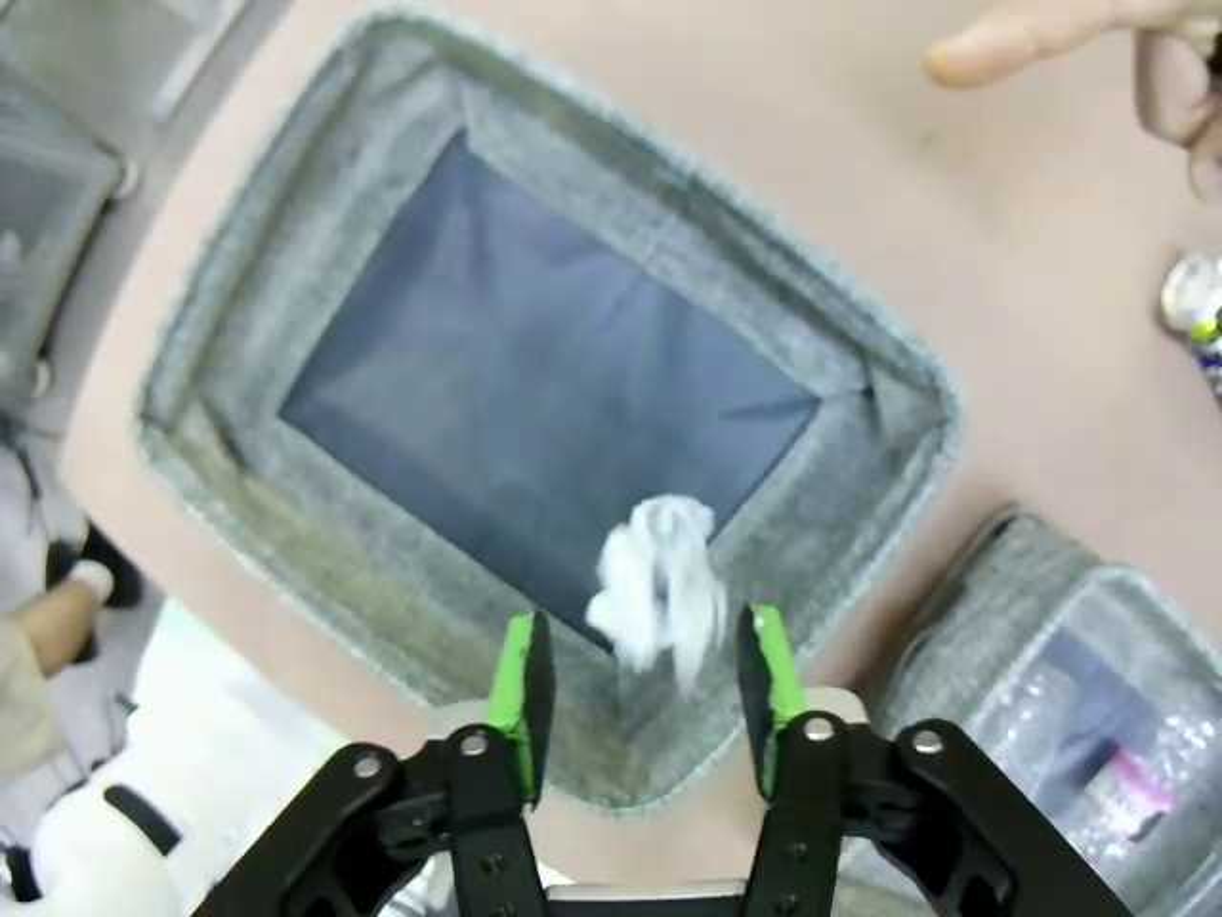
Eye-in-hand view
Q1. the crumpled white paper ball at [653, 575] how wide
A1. ~2.4 inches

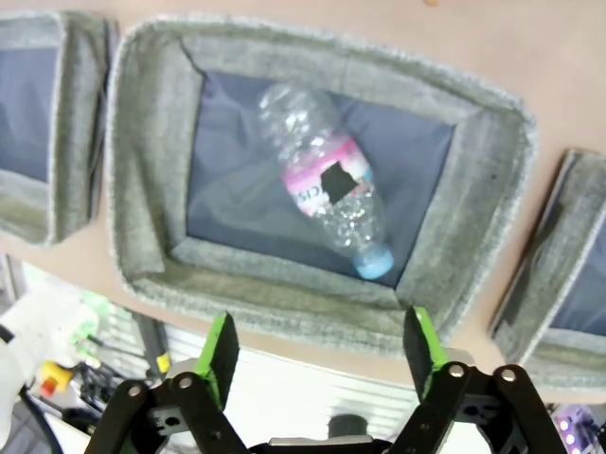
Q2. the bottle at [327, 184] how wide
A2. ~2.4 inches

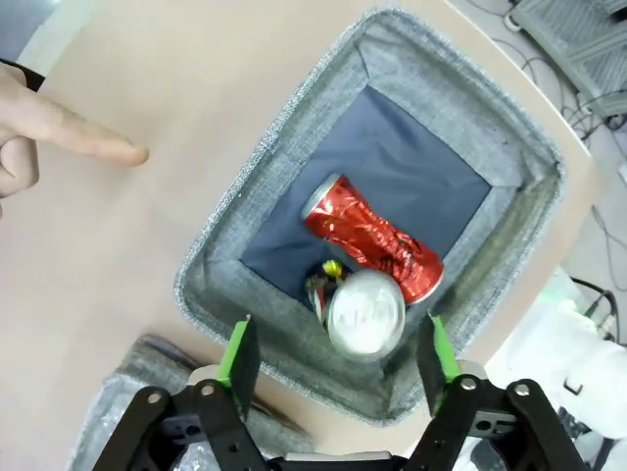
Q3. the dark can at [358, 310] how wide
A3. ~2.1 inches

